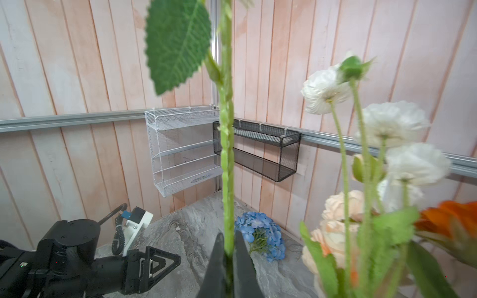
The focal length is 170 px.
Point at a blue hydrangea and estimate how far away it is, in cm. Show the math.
Position in the image: (260, 231)
Edges: (250, 244), (279, 226)
Size in the image = √((279 - 250)² + (244 - 226)²) = 34 px
Physical size ≈ 11.3 cm
Depth = focal length · physical size / size in the image = 170 · 11.3 / 34 = 56.5 cm
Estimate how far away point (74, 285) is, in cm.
26.8
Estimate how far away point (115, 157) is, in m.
0.632
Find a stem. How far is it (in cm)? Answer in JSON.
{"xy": [346, 195], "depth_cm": 16.7}
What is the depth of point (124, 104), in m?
0.618
